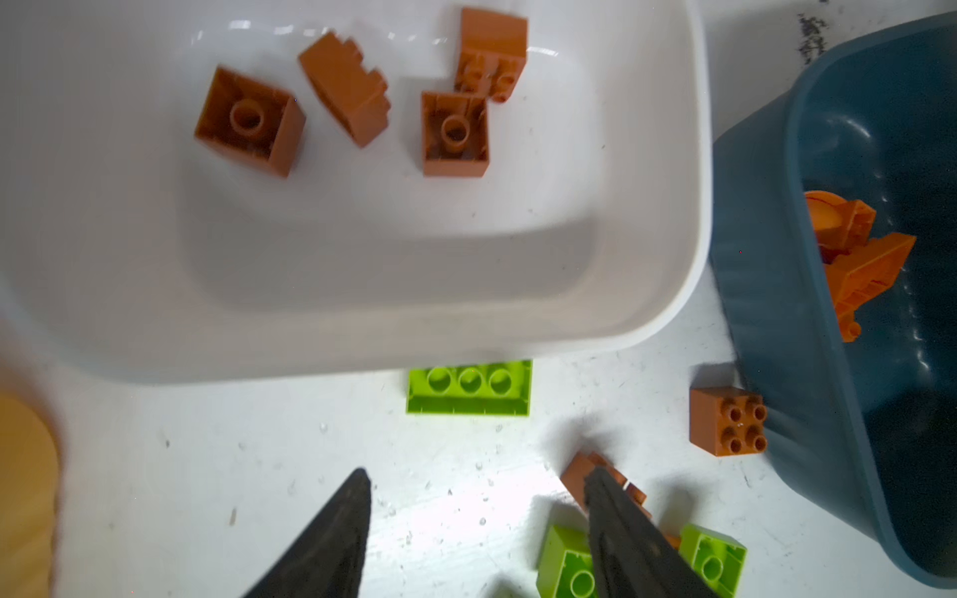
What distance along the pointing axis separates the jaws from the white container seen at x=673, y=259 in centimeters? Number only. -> 7.0
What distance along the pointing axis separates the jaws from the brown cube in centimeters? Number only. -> 7.4
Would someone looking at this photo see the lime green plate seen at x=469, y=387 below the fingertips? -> no
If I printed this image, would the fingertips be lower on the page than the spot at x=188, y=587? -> no
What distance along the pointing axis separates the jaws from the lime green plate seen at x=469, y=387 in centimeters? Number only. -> 7.5
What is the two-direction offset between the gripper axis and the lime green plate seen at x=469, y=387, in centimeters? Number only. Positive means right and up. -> -0.2, -3.3
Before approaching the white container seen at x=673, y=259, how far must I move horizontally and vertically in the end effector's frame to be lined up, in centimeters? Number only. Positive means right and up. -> 8.5, 3.5
